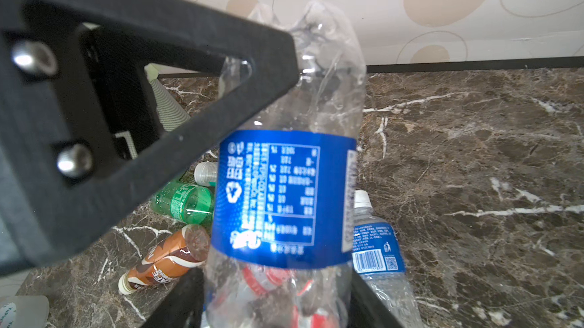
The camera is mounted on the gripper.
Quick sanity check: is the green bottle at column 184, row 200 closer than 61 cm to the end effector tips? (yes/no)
Yes.
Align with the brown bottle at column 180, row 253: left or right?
left
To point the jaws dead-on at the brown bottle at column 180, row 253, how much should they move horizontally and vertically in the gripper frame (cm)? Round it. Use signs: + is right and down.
[-13, 18]
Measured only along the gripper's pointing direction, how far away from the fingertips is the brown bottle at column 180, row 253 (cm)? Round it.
16
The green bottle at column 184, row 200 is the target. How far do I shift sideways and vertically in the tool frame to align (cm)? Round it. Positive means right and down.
[-14, 14]
